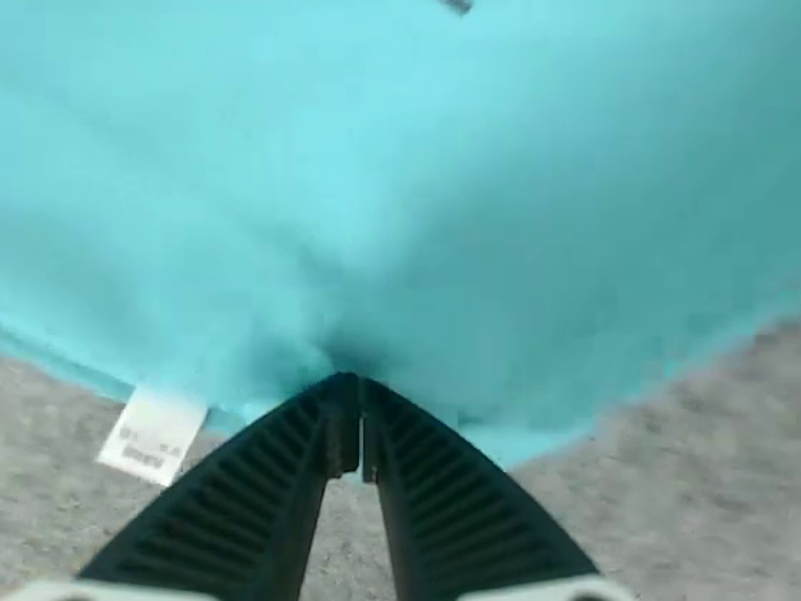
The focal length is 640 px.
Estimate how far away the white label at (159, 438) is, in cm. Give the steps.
Physical size ≈ 1.9 cm
Edges: (120, 416), (186, 453)
Size in pixels = sqrt((186 - 120)^2 + (453 - 416)^2) = 76 px
Depth = focal length * physical size / size in pixels = 640 * 1.9 / 76 = 16.0 cm
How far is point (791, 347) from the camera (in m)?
0.143
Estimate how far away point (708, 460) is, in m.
0.163
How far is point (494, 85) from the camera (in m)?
0.117
